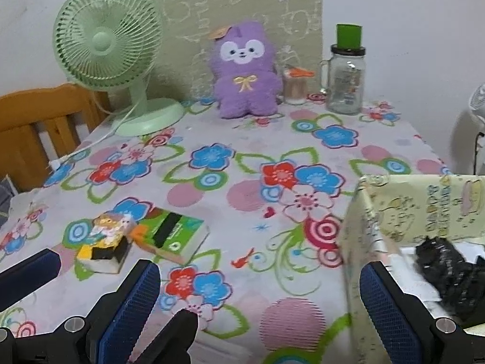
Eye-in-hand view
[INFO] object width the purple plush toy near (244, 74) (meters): 0.130
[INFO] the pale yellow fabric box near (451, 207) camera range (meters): 0.246
